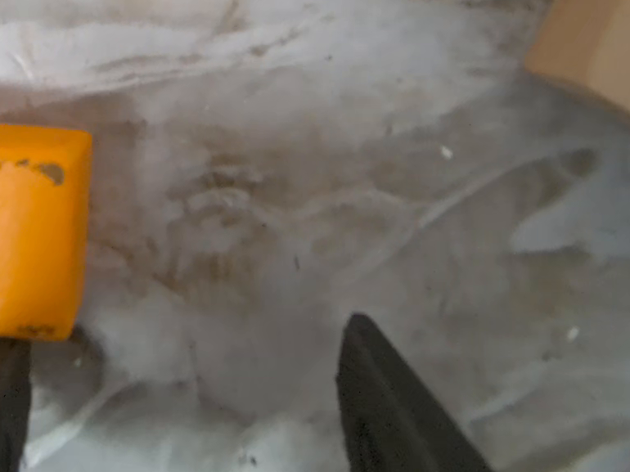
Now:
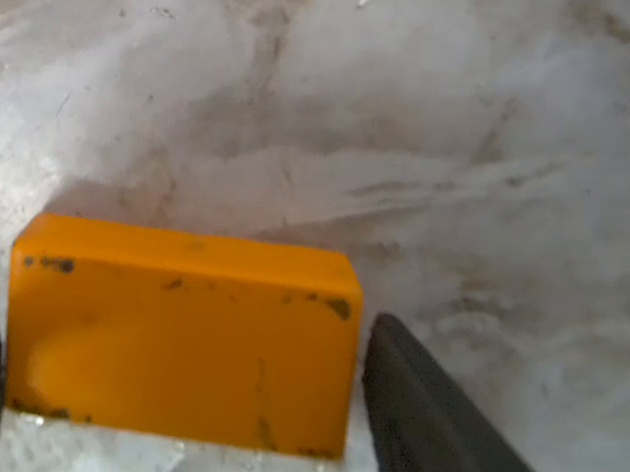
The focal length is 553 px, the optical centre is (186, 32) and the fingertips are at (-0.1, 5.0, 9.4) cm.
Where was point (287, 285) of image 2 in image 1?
out of view
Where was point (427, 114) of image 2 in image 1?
out of view
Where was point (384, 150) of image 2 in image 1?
[128, 23]
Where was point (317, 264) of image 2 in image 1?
[44, 135]
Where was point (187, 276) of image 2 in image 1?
out of view
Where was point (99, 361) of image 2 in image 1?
out of view
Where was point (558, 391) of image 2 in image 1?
[309, 263]
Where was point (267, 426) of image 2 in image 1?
out of view
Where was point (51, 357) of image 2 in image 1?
out of view
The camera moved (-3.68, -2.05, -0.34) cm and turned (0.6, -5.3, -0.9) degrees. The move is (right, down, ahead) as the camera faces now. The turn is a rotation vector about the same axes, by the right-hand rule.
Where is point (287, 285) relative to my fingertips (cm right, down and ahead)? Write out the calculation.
Same point in image 1: out of view, so can't triangulate
Depth ≈ 8.8 cm
Right of the camera ≈ 1.6 cm
Down from the camera ≈ 3.8 cm
From the fingertips = (right, down, depth) - fingertips = (1.6, 3.8, 8.8) - (-0.1, 5.0, 9.4) = (1.7, -1.2, -0.6) cm
If I closed now, would that point be between the fingertips? maybe
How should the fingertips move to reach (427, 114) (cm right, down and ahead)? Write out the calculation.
Same point in image 1: out of view, so can't triangulate
Depth ≈ 9.8 cm
Right of the camera ≈ 4.3 cm
Down from the camera ≈ 1.3 cm
From the fingertips = (right, down, depth) - fingertips = (4.3, 1.3, 9.8) - (-0.1, 5.0, 9.4) = (4.4, -3.7, 0.4) cm
If I closed now, would that point be between the fingertips? no
